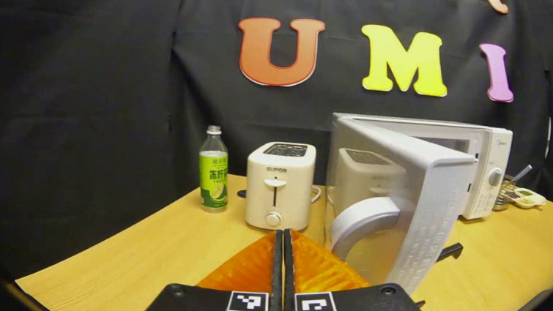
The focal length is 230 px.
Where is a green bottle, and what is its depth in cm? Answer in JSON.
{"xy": [213, 169], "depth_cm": 44.5}
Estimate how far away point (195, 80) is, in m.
0.799
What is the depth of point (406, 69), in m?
0.760
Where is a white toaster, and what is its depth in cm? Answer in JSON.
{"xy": [280, 195], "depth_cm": 38.9}
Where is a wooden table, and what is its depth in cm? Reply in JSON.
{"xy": [138, 260], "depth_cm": 23.9}
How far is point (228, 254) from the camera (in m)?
0.312
